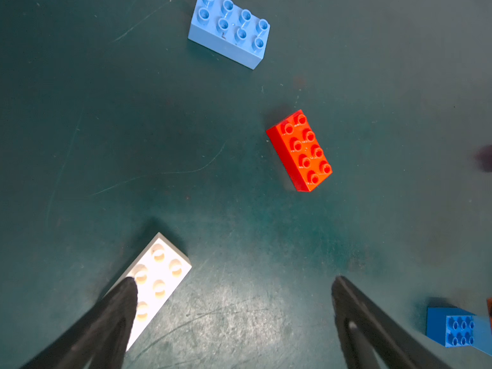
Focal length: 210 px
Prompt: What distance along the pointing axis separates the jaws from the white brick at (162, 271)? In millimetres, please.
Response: 38 mm

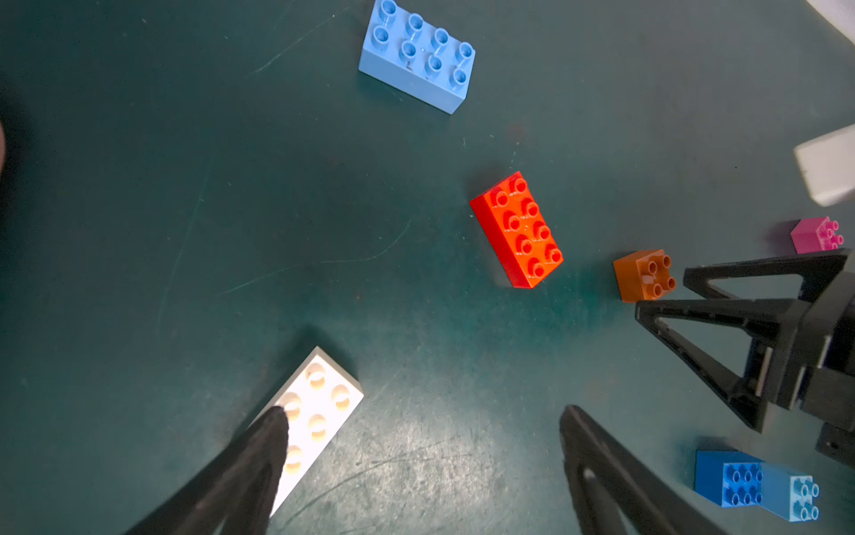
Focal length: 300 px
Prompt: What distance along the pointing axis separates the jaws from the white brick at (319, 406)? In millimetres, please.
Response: 34 mm

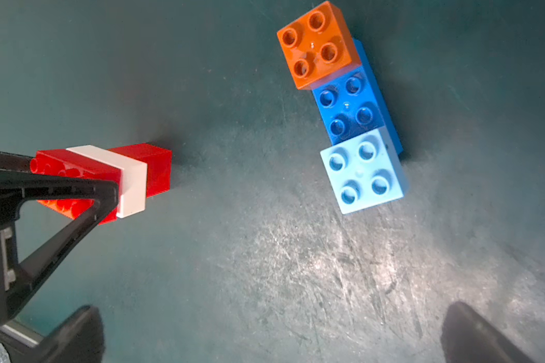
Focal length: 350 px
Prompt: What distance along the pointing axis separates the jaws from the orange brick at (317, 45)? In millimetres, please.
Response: 116 mm

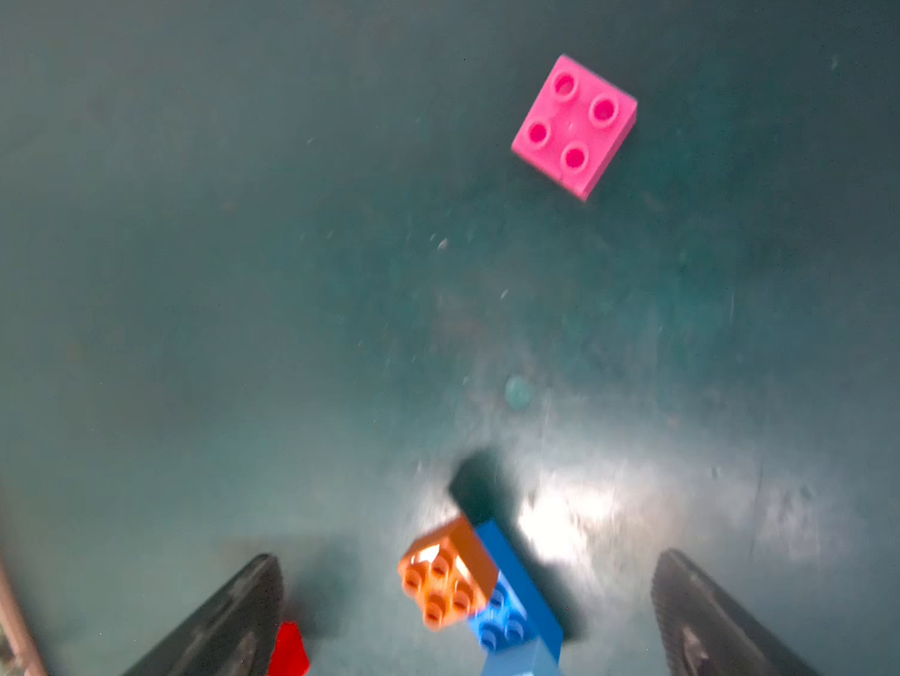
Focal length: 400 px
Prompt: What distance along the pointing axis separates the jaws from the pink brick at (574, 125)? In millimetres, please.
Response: 103 mm

